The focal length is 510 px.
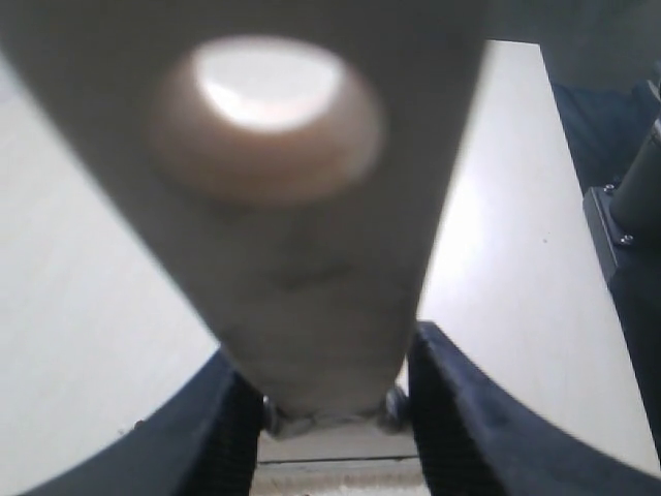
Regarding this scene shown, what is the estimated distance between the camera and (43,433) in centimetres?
33.8

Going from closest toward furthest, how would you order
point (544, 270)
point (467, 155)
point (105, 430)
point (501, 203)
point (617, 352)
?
point (105, 430) → point (617, 352) → point (544, 270) → point (501, 203) → point (467, 155)

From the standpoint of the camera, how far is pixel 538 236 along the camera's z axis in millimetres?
478

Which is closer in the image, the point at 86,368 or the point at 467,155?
the point at 86,368

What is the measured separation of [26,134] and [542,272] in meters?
0.565

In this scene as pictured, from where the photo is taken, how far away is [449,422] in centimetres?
8.3

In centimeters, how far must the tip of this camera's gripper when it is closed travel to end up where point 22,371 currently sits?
34.2

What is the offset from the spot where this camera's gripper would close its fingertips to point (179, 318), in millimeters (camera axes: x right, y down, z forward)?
(-120, 42, 284)

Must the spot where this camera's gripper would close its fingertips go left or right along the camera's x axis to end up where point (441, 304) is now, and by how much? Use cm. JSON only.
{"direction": "right", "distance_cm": 9.1}

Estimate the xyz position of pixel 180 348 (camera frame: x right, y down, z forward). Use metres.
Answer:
(-0.112, 0.093, 0.385)

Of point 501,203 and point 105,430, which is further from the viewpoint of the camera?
point 501,203

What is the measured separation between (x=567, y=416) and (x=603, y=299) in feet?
0.396

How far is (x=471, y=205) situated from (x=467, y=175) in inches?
1.93

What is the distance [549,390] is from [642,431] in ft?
0.204

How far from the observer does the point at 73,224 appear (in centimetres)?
47.8

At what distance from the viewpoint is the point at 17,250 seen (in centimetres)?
45.3

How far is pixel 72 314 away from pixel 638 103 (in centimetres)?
95.5

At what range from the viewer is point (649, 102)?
3.015 ft

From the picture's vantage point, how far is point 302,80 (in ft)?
1.520

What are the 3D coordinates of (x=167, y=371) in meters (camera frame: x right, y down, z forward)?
(-0.116, 0.106, 0.371)

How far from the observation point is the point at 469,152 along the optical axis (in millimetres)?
572

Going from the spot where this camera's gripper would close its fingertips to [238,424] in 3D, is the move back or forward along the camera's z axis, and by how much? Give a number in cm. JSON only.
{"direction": "back", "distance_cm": 3.5}

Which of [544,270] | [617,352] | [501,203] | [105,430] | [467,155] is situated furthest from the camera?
[467,155]

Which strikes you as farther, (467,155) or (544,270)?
(467,155)

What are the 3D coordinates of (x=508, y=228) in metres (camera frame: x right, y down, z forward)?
(0.171, 0.004, 0.484)

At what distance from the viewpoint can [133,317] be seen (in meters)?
0.404

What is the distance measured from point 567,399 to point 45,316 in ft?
1.299
